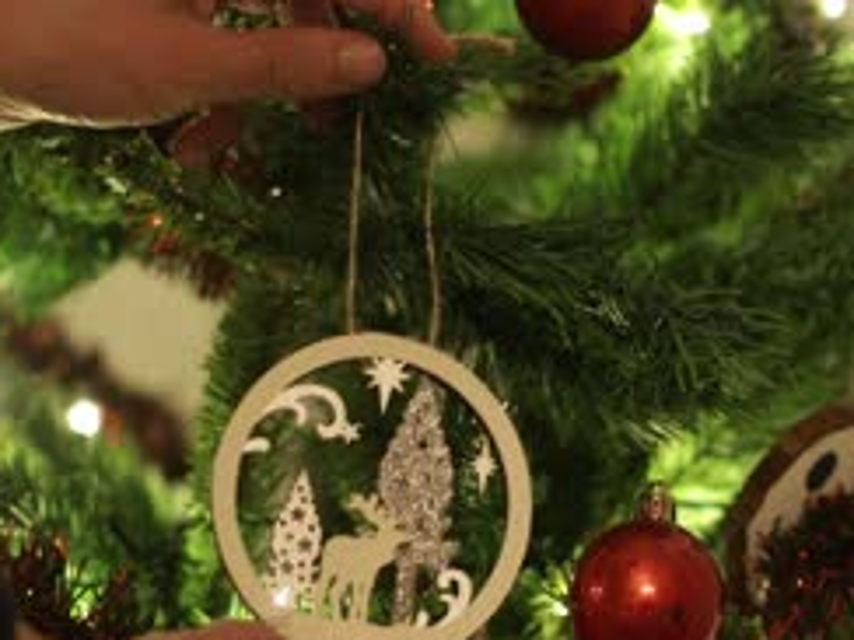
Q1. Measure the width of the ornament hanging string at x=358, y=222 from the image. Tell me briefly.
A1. Looks like 25 millimeters.

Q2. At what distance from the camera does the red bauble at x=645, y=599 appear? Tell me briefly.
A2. Maybe 720 millimeters.

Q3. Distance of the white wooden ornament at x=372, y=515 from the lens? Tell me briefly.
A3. Somewhere near 717 millimeters.

